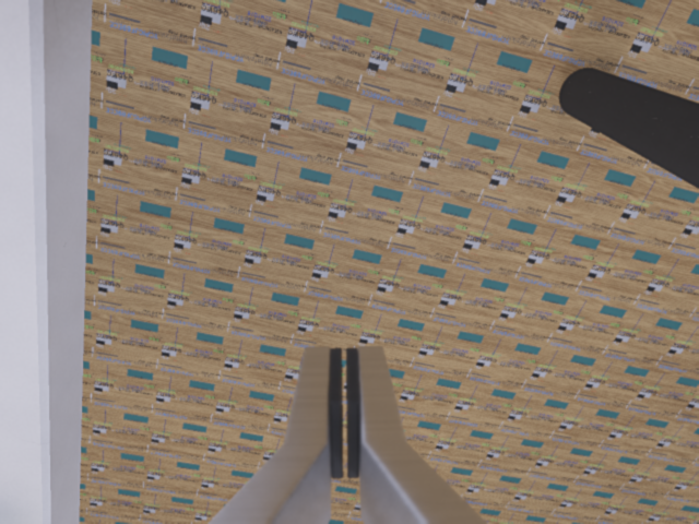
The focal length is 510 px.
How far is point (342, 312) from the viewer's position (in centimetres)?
118.4

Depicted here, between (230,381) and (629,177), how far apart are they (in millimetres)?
1011

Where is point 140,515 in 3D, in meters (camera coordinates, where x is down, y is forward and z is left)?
(0.749, 1.511, 0.617)

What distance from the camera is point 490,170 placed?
1.029 meters

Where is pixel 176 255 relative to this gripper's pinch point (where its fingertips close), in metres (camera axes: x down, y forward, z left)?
(-0.039, 0.992, 0.371)

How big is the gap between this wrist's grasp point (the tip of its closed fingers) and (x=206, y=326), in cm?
114.0

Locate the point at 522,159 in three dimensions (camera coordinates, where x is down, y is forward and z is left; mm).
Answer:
(-203, 1019, -344)

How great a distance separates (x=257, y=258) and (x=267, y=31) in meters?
0.453

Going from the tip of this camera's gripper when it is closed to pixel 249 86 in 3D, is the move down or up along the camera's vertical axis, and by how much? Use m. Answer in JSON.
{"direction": "up", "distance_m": 0.347}

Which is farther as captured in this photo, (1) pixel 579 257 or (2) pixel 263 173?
(1) pixel 579 257

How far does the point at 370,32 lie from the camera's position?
0.900 metres

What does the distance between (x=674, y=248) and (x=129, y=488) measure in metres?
1.532

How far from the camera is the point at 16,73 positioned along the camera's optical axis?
0.383ft

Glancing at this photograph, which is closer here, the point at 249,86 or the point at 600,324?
the point at 249,86

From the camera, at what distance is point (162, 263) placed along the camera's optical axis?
1.109 metres

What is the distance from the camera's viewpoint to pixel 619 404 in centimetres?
134.7

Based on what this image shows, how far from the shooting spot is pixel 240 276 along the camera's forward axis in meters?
1.130

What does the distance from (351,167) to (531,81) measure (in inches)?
14.58

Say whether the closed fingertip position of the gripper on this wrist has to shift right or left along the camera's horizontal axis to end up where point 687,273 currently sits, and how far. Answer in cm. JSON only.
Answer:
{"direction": "right", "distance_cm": 76.5}

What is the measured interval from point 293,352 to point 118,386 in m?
0.449

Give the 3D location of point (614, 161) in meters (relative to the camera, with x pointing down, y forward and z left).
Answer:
(-0.202, 1.026, -0.530)

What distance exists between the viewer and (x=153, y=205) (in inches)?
41.13

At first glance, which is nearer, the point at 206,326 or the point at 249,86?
the point at 249,86

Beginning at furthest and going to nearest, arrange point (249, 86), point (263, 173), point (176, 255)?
point (176, 255) > point (263, 173) > point (249, 86)

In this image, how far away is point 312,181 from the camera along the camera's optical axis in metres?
1.029

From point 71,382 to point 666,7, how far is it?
108.1cm

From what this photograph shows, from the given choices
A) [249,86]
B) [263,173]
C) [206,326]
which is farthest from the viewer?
[206,326]
